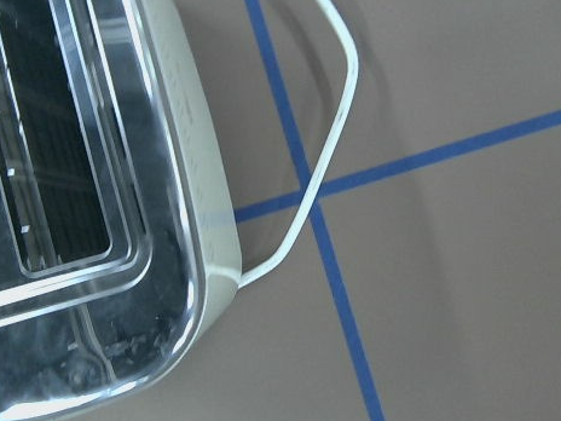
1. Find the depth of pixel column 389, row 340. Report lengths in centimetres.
39.4 cm
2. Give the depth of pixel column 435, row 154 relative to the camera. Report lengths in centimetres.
39.7 cm
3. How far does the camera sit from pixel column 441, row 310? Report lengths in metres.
0.394 m
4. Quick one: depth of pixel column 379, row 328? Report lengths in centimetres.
39.5 cm
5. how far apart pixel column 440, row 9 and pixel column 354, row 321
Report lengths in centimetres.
23.0 cm
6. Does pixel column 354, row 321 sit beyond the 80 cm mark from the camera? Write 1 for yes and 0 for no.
0
